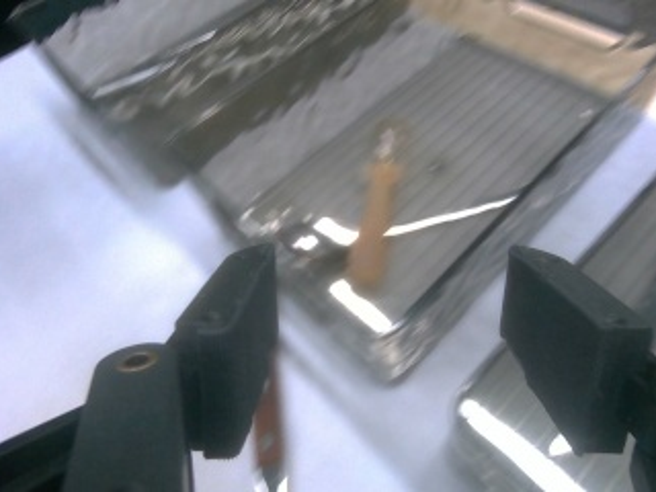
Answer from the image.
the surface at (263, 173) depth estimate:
291 millimeters
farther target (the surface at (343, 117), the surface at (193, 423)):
the surface at (343, 117)
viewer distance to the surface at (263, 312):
87 millimeters
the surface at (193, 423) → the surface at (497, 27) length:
360 millimeters
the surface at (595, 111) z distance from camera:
294 millimeters
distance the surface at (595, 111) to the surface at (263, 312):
302 millimeters
